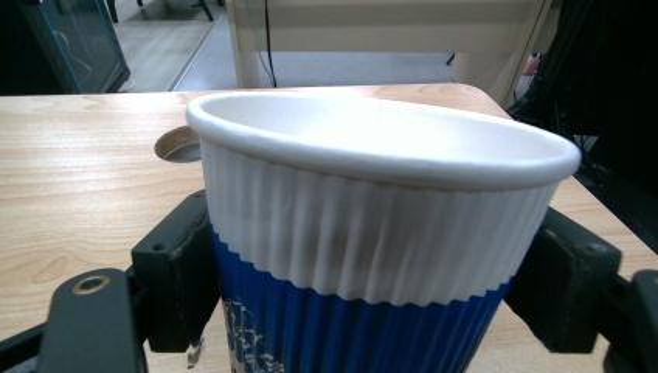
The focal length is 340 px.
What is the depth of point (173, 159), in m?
0.225
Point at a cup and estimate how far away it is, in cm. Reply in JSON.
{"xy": [380, 198], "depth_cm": 4.7}
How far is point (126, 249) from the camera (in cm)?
16.5
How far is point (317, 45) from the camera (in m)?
1.311
